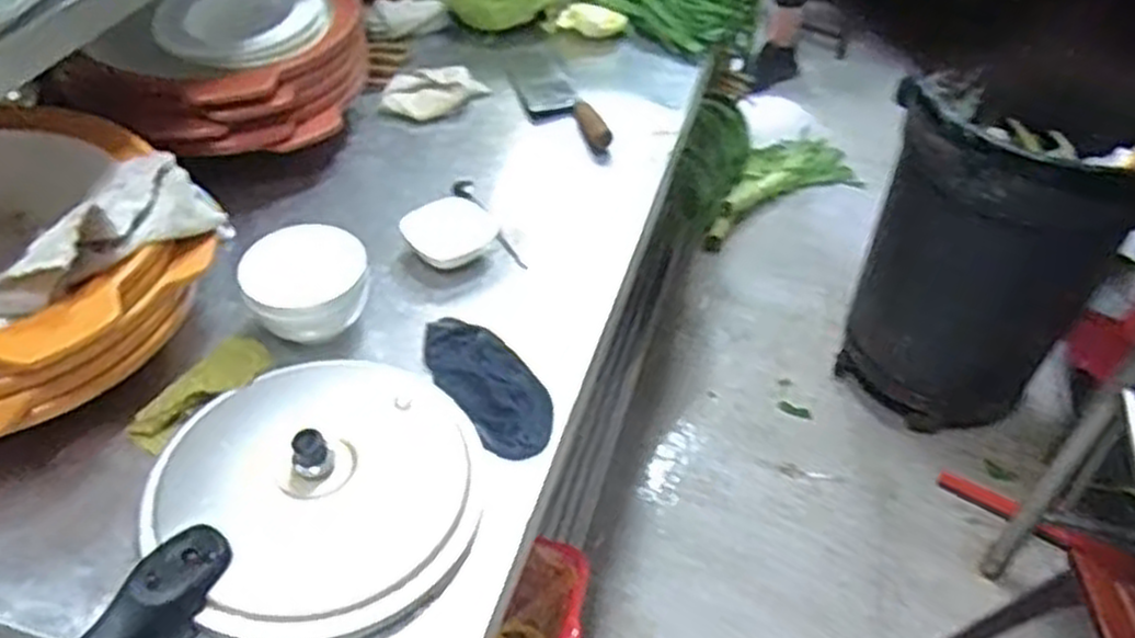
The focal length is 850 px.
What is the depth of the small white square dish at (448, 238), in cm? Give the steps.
Edges: (414, 253), (486, 210)
True size ≈ 9.9 cm
Size in the image = √((486 − 414)² + (253 − 210)²) = 84 px
Distance = focal length × true size ÷ size in the image = 850 × 9.9 ÷ 84 = 100.2 cm
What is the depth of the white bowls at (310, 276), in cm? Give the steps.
Edges: (236, 281), (369, 281)
True size ≈ 13.9 cm
Size in the image = 369 − 236 = 133 px
Distance = focal length × true size ÷ size in the image = 850 × 13.9 ÷ 133 = 88.8 cm
